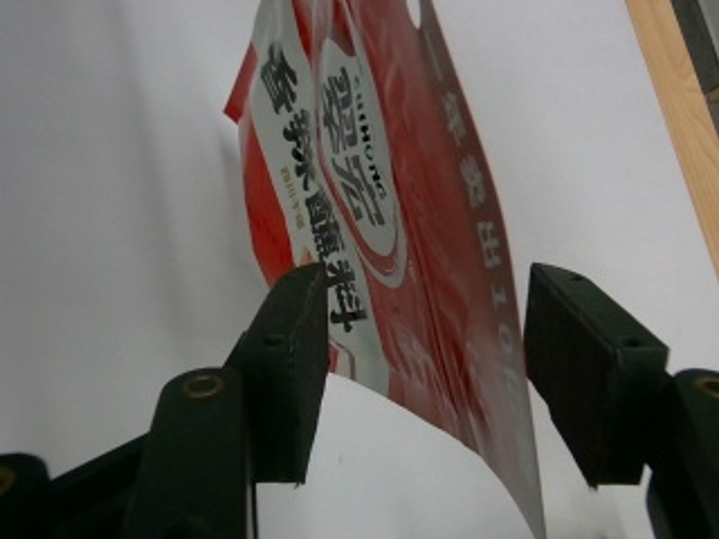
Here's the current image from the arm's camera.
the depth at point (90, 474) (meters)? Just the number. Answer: 0.064
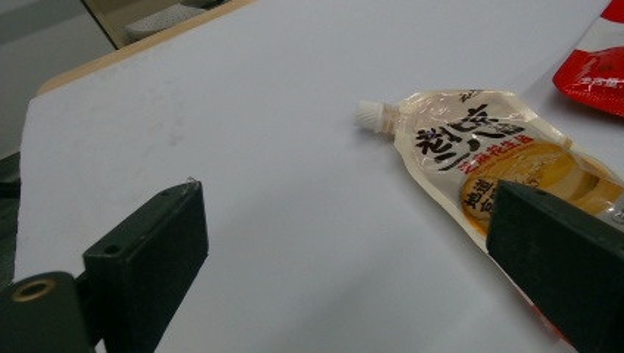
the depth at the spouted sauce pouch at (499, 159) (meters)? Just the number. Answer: 0.168
